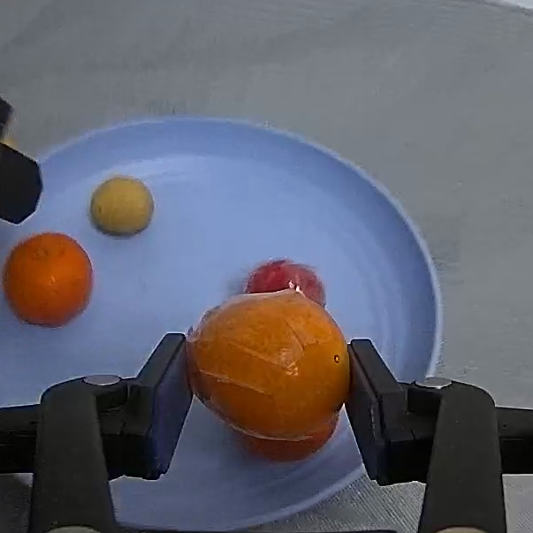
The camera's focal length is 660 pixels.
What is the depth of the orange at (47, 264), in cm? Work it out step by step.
True size: about 3.7 cm
Edge pixels: (47, 232), (47, 324)
Size in the image = 324 - 232 = 92 px
Distance = focal length * true size / size in the image = 660 * 3.7 / 92 = 26.5 cm
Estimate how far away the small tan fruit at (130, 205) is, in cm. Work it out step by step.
True size: about 2.9 cm
Edge pixels: (90, 205), (153, 205)
Size in the image = 153 - 90 = 63 px
Distance = focal length * true size / size in the image = 660 * 2.9 / 63 = 30.4 cm
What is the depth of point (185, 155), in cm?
31.8
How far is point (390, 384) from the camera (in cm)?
11.1
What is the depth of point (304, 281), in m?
0.253
